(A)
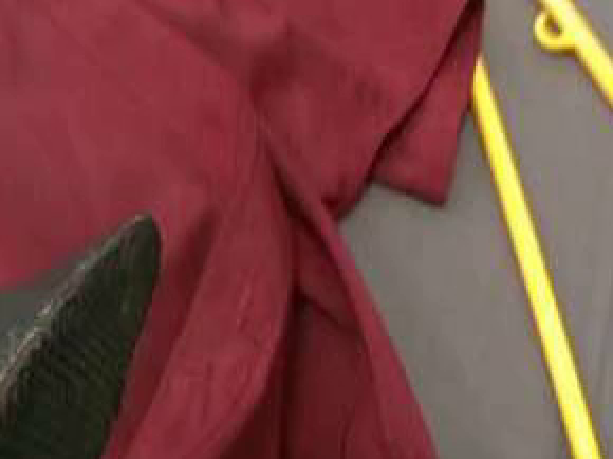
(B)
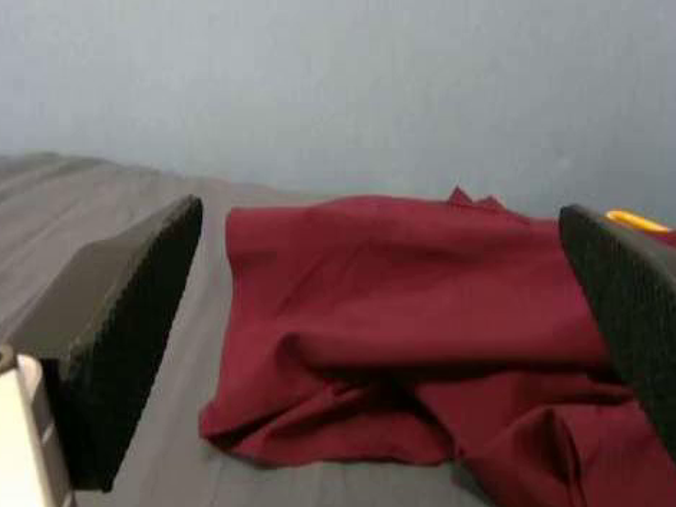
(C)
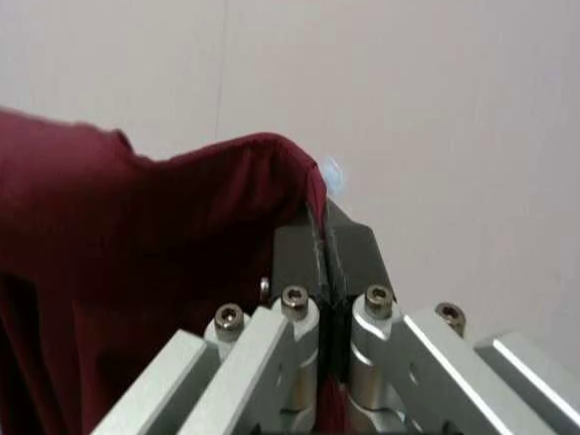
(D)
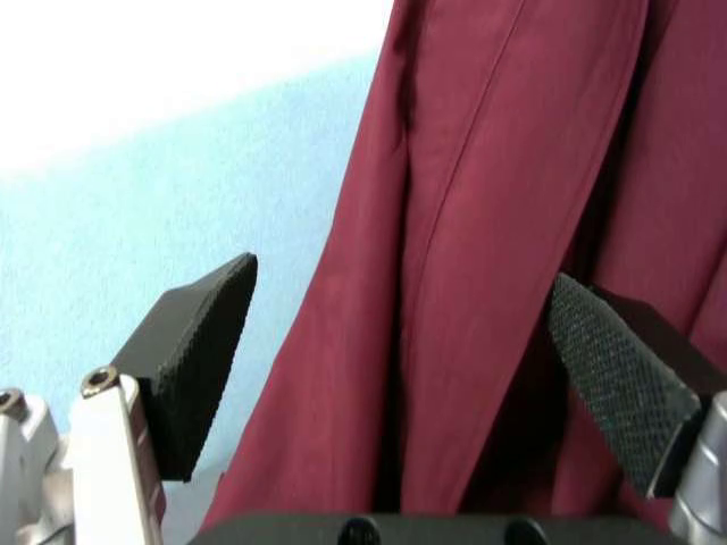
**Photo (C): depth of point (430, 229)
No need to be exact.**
About 16 in.

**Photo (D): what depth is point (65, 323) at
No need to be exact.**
17 in.

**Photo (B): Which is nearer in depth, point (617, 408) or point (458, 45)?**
Looks like point (617, 408).

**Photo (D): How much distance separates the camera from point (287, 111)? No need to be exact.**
That's 19 in.

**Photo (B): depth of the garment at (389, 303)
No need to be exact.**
15 in.

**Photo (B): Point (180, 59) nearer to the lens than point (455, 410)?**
no

